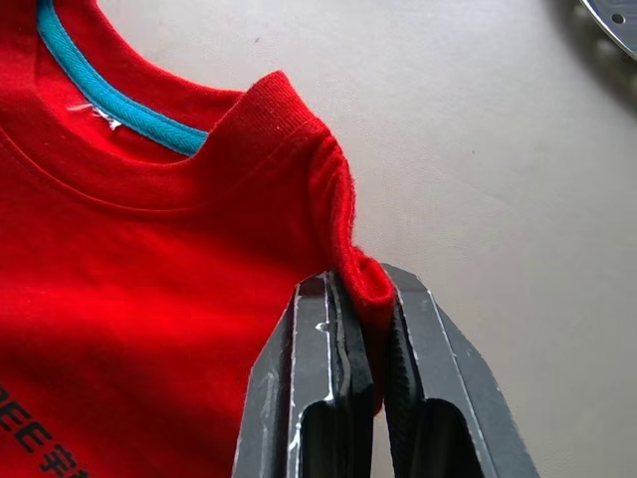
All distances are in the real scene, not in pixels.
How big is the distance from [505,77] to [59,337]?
183 millimetres

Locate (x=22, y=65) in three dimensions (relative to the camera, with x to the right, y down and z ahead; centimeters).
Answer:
(-10.4, -6.2, 13.9)

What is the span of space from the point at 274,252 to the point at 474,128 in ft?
0.31

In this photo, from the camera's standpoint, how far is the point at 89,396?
11.3 centimetres

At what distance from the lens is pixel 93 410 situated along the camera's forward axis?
11.3 cm

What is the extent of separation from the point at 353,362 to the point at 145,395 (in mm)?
73

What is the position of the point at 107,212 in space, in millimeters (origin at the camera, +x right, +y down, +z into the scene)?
(-67, -8, 125)

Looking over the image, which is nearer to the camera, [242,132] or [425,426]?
[425,426]

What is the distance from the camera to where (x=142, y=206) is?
0.404 feet

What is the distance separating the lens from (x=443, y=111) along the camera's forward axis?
153 millimetres

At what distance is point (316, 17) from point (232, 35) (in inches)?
1.46

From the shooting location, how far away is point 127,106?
0.443 ft

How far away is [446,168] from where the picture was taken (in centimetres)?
14.4

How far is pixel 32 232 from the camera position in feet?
0.42

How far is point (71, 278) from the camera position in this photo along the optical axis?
122 millimetres

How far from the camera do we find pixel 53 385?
4.52 inches

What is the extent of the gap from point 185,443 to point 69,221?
0.257 feet

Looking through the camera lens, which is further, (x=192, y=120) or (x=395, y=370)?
(x=192, y=120)

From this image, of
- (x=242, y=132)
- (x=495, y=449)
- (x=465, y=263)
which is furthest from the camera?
(x=465, y=263)

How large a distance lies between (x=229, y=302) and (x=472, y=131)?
0.11m

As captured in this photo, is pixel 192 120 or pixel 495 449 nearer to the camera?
pixel 495 449

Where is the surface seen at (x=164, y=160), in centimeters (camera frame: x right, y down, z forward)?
(-5.0, -2.5, 12.9)

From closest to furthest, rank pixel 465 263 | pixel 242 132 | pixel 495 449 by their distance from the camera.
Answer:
pixel 495 449 → pixel 242 132 → pixel 465 263
